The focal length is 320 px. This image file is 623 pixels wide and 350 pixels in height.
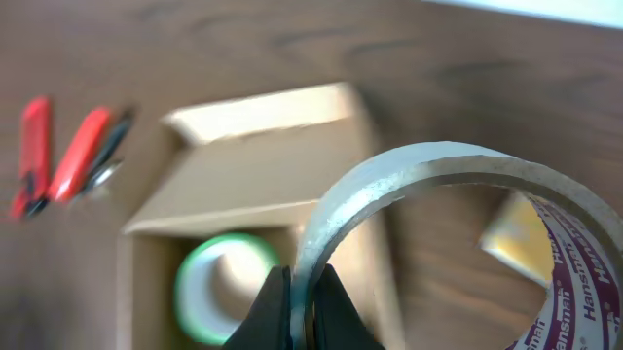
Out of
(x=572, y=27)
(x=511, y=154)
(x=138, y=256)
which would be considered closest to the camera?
(x=138, y=256)

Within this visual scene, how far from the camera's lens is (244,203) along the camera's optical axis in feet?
0.79

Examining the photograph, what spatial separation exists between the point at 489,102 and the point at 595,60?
12.6cm

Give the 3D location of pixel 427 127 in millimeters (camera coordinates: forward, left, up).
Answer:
(344, -130, 50)

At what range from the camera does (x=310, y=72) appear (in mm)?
373

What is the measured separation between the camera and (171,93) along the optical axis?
0.38 meters

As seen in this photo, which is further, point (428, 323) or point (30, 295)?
point (30, 295)

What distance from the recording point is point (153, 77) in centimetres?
39.2

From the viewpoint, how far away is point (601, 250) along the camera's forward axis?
0.08m

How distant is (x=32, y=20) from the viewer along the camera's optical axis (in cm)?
43.3

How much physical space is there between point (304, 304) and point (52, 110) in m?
0.47

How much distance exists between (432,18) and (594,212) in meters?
0.37

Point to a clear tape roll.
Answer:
[428,166]

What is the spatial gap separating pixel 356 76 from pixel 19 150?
41.9 cm

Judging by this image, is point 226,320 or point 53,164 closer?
point 226,320

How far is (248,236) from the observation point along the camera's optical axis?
1.016 feet

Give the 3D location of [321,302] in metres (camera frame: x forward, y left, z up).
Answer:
(0.069, -0.003, -0.028)

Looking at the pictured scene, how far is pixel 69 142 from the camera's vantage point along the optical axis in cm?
37.9
